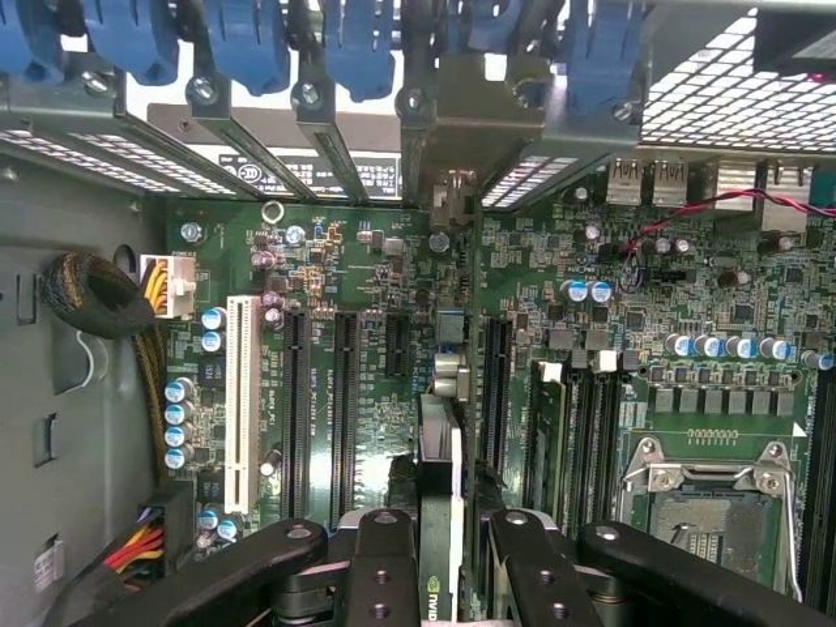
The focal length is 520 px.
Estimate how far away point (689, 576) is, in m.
0.085
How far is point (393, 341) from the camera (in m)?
0.210
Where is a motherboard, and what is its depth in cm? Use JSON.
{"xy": [625, 371], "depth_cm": 19.8}
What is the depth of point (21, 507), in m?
0.145
